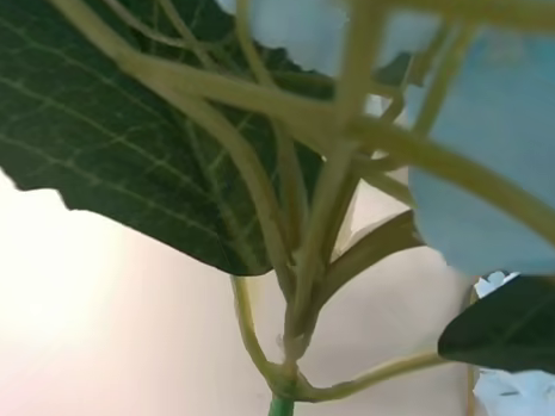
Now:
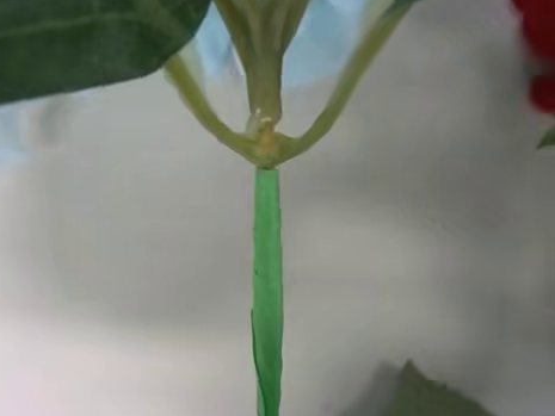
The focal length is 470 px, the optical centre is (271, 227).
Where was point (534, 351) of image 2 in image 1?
out of view
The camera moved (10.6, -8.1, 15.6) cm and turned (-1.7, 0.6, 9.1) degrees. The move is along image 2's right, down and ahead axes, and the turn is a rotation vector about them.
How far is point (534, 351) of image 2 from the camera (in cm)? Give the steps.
In image 1: out of view, so can't triangulate
Depth ≈ 13.8 cm
